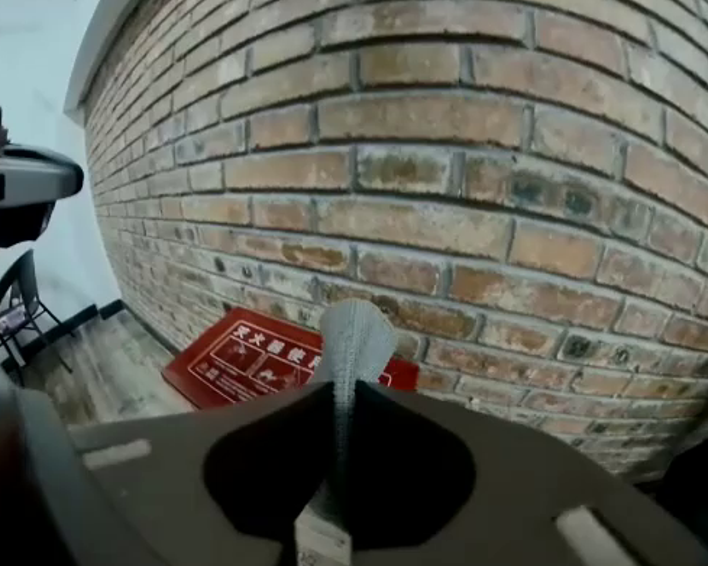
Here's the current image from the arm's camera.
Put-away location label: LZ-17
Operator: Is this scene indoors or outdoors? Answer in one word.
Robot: Indoors
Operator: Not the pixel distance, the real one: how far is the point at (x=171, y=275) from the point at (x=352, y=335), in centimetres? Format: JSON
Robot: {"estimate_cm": 72.1}
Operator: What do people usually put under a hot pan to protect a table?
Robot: A trivet or heatproof mat
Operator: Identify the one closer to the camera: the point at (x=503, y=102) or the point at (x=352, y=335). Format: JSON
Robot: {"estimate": "point at (x=352, y=335)"}
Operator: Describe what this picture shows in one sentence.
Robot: A wide-angle view past a dark gripper shows a brick-patterned wall, a red box with white Chinese writing at its base, and a dark chair off to the left.
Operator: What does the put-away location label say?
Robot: LZ-17
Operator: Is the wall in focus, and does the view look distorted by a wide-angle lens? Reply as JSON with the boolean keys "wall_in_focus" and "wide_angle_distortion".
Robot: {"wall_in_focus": true, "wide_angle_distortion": true}
